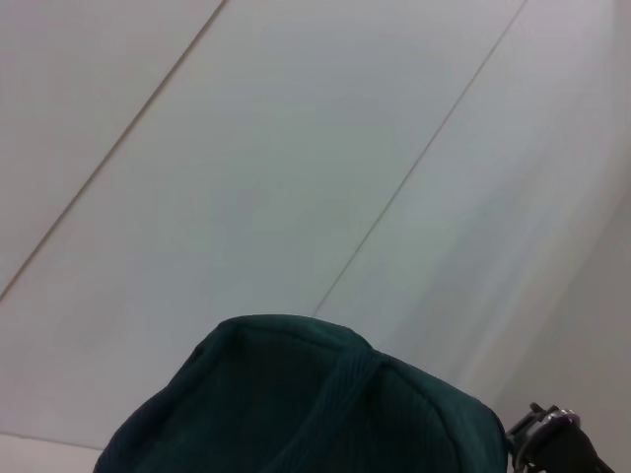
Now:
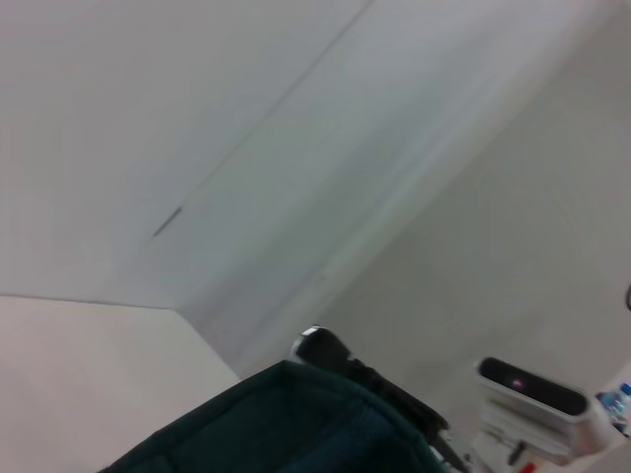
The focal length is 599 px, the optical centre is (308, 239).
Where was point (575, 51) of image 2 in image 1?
[623, 194]
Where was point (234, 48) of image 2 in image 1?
[307, 218]
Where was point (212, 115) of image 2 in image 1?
[297, 276]
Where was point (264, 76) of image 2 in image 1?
[334, 239]
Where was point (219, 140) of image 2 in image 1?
[305, 298]
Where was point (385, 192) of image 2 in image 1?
[469, 347]
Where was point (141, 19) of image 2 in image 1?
[237, 202]
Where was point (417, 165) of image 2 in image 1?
[495, 317]
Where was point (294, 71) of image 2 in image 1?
[358, 233]
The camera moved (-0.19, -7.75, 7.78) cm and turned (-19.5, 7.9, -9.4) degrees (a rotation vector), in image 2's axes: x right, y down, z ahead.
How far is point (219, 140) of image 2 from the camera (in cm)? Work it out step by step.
In image 1: (305, 298)
Lens distortion: small
Without the rotation = (305, 298) rotated by (19.5, -7.9, 9.4) degrees = (228, 83)
Shift in y = 83 - 140 = -57 px
Pixels from centre = 83 - 239 = -156 px
Depth = (focal length * move down - pixels from centre * move ahead) / shift = (599 * (-7.75) - (-156) * 7.78) / (-57) = (-4642.25 - (-1213.68)) / (-57) = -3428.57 / (-57) = 60.2 cm
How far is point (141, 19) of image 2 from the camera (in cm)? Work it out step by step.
In image 1: (237, 202)
Lens distortion: small
Without the rotation = (237, 202) rotated by (19.5, -7.9, 9.4) degrees = (167, -40)
Shift in y = -40 - 19 = -59 px
Pixels from centre = -40 - 239 = -279 px
Depth = (focal length * move down - pixels from centre * move ahead) / shift = (599 * (-7.75) - (-279) * 7.78) / (-59) = (-4642.25 - (-2170.62)) / (-59) = -2471.63 / (-59) = 41.9 cm
